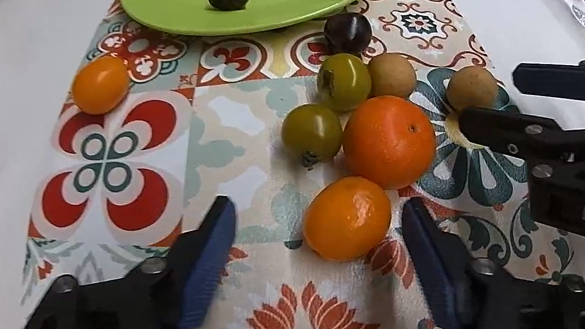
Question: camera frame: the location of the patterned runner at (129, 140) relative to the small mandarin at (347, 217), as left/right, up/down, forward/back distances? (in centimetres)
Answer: left by 11.5 cm; up by 2.4 cm; forward by 4.4 cm

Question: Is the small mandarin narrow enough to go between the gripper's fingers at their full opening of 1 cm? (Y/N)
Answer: N

